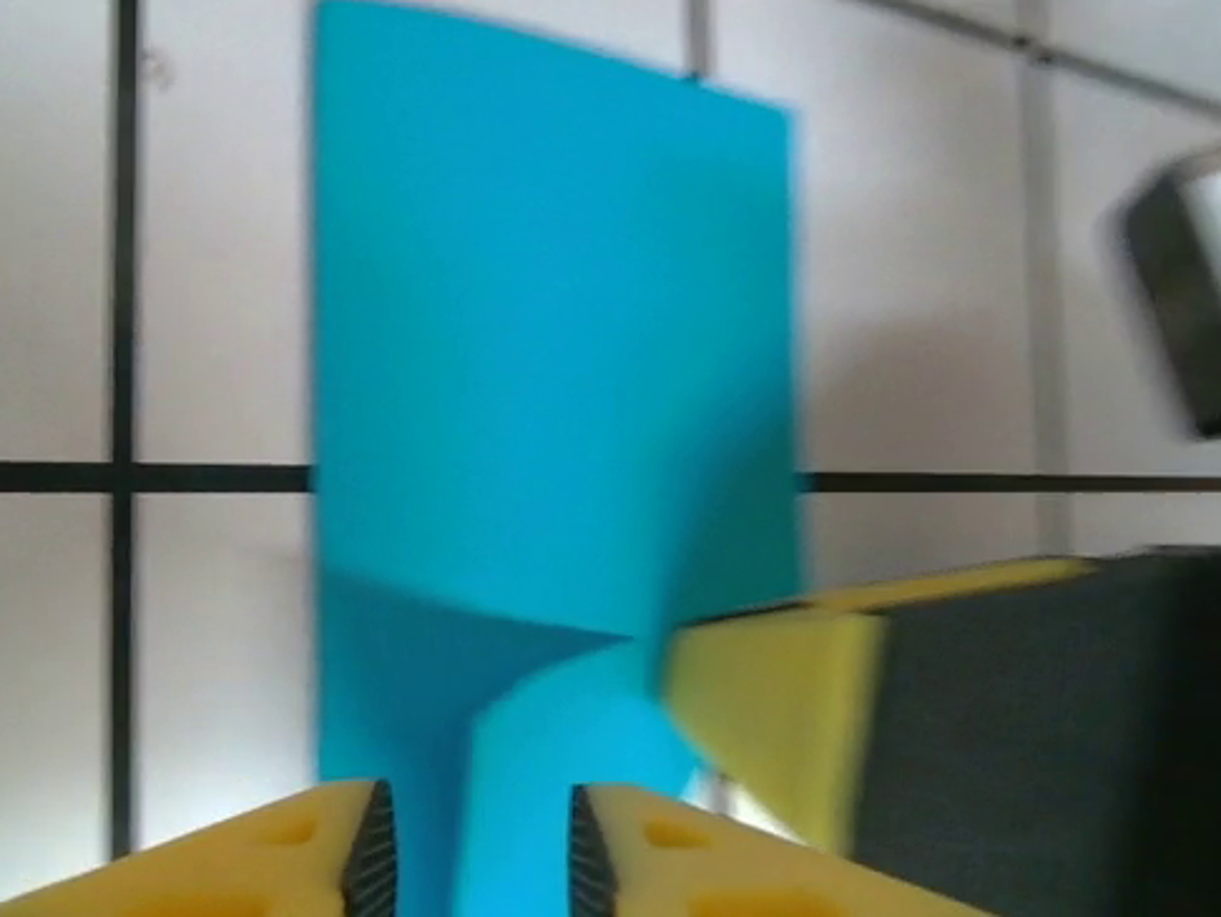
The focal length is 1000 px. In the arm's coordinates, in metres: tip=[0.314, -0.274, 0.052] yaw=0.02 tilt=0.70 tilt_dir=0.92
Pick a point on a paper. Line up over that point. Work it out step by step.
Paper: at (548, 310)
Where the gripper would land: (306, 731)
Error right in the image ≈ 0.040 m
Error up in the image ≈ 0.064 m
Image right, in the arm's axes = (cos(yaw), sin(yaw)) = (cos(0.02), sin(0.02)) = (1.000, 0.020)
Image up, in the arm's axes = (-sin(yaw), cos(yaw)) = (-0.020, 1.000)
Move = error right × image right + error up × image up = 0.040 × (1.000, 0.020) + 0.064 × (-0.020, 1.000) = (0.039, 0.065) m
New position = tip + move = (0.314, -0.274) + (0.039, 0.065) = (0.353, -0.209) m
Distance to move = √(0.039² + 0.065²) = 0.076 m
Already lined up (within 0.02 m)? 0.076 ≥ 0.02, so no
